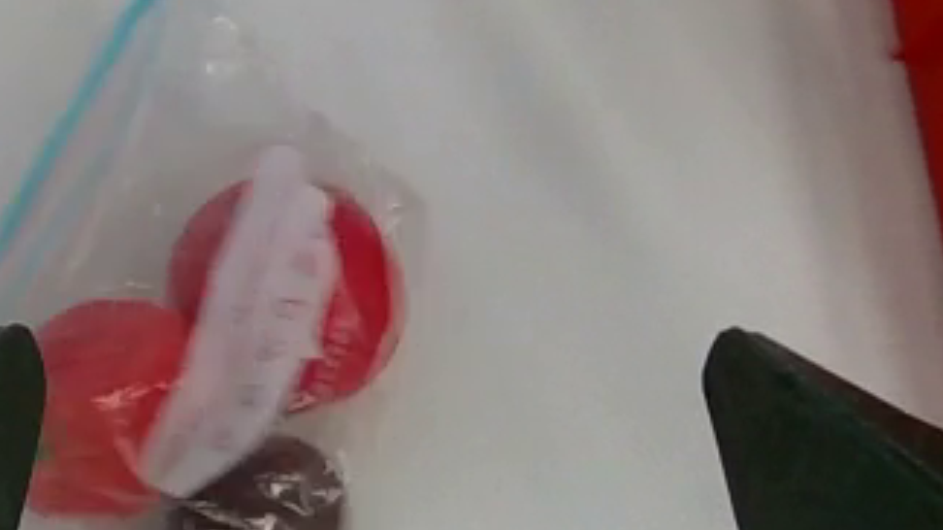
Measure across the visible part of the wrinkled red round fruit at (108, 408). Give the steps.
Physical size ~ 6.2 cm
Edges: (103, 514), (115, 302)
Apparent size = sqrt((115 - 103)**2 + (514 - 302)**2) = 212 px
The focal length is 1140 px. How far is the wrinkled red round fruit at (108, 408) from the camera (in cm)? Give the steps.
Distance from the camera = focal length * physical size / apparent size = 1140 * 6.2 / 212 = 33.3 cm
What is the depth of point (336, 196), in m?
0.374
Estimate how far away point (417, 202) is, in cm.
45.6
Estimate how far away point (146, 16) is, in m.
0.464
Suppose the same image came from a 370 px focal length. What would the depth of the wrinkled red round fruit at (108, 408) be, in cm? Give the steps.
Distance from the camera = focal length * physical size / apparent size = 370 * 6.2 / 212 = 10.8 cm
